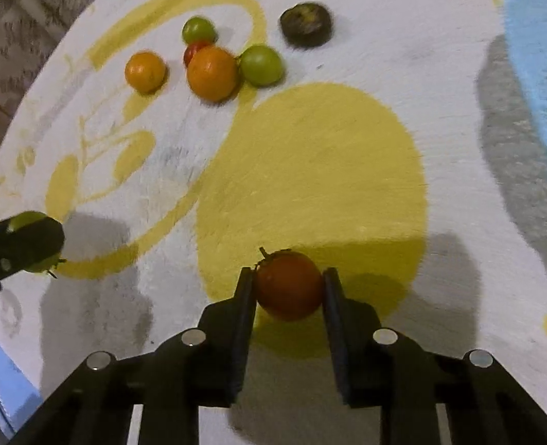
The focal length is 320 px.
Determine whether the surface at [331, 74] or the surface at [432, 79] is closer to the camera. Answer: The surface at [432, 79], I think.
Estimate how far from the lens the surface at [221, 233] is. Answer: Approximately 0.183 metres.
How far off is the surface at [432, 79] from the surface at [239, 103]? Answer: Straight line: 0.128 metres.
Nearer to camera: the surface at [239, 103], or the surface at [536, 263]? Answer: The surface at [536, 263] is closer.
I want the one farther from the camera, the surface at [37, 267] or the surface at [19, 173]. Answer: The surface at [19, 173] is the farther one.
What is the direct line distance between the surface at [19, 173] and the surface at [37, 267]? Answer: approx 0.289 metres
